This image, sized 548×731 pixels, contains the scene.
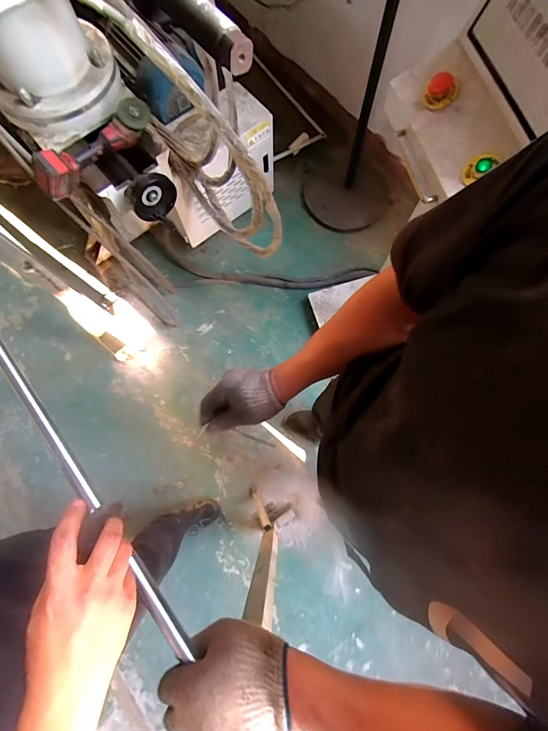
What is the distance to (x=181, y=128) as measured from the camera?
4.634 ft

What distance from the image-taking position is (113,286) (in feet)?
5.554

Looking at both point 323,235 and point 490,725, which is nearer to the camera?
point 490,725

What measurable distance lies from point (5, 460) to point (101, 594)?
149.3 cm

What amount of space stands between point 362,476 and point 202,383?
1.306m

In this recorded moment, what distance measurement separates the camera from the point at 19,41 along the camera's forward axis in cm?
96.7

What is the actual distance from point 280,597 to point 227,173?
1567 millimetres

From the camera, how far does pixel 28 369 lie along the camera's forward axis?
166.7 cm

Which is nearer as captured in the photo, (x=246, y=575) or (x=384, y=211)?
(x=246, y=575)

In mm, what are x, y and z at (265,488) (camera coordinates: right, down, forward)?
(-35, 513, 1409)

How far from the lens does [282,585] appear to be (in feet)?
4.369

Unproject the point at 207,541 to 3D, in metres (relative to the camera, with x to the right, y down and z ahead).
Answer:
(-0.270, 0.711, 1.368)

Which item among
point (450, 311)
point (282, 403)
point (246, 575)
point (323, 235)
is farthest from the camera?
point (323, 235)

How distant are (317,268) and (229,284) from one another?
0.450 meters

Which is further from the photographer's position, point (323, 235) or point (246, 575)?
point (323, 235)

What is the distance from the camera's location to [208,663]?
35.3cm

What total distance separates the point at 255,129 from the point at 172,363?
3.508 feet

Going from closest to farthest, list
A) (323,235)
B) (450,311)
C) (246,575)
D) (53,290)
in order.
(450,311)
(53,290)
(246,575)
(323,235)

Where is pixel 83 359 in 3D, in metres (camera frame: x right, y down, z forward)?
(-0.919, -0.030, 1.627)

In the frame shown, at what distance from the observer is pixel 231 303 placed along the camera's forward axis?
1.646m

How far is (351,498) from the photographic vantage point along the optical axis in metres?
0.324

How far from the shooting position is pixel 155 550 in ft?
3.506

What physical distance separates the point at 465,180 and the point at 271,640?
728 mm
